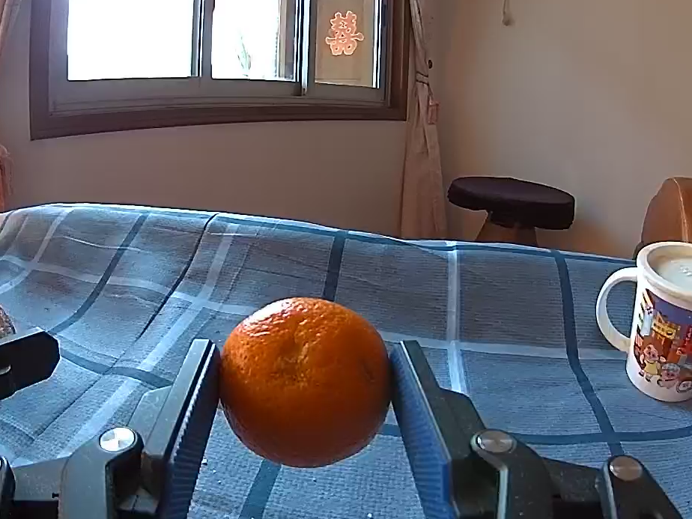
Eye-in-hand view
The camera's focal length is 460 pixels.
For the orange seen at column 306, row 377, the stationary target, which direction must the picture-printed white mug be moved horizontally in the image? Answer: left
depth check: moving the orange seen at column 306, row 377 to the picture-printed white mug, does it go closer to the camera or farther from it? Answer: farther
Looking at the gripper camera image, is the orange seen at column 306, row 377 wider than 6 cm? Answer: no
